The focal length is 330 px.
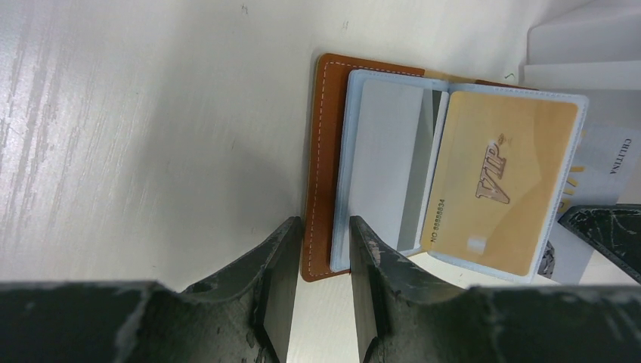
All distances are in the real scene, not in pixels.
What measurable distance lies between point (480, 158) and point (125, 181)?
5.95 inches

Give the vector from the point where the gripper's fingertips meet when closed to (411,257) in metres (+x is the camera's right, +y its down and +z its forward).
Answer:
(0.051, 0.024, 0.037)

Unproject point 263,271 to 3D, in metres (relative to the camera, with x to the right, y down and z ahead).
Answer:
(-0.016, 0.023, 0.085)

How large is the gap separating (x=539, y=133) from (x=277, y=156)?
0.390ft

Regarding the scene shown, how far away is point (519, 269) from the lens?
0.523 ft

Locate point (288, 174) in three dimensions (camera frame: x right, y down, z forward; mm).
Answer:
(-15, -3, 134)

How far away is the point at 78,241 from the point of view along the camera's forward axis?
10.4 cm

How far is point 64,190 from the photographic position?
99 millimetres

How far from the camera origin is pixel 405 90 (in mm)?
143

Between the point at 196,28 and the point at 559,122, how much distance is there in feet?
0.502

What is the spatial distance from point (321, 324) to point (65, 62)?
5.86 inches

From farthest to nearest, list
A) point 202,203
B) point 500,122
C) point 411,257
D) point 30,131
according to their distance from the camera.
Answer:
point 411,257 > point 500,122 > point 202,203 > point 30,131

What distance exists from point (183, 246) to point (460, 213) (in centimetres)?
13.1

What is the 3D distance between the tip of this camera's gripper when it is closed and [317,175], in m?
0.024

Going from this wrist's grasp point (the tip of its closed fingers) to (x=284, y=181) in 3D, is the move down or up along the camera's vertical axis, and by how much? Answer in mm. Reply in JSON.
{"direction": "up", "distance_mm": 19}

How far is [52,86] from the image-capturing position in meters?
0.091

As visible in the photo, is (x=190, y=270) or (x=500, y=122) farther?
(x=500, y=122)

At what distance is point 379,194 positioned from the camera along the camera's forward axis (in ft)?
0.500

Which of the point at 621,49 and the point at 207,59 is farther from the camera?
the point at 621,49

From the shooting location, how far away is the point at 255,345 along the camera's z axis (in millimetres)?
61

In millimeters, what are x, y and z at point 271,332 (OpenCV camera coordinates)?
(-12, 34, 74)

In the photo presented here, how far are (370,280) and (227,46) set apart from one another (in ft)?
0.288

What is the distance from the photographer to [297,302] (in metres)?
0.155

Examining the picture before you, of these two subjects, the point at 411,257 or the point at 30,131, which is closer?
the point at 30,131

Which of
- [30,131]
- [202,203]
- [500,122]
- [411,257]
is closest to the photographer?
[30,131]

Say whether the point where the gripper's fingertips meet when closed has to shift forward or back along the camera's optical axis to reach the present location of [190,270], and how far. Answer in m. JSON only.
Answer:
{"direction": "back", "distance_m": 0.024}

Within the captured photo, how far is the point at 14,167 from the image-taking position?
9.2 cm
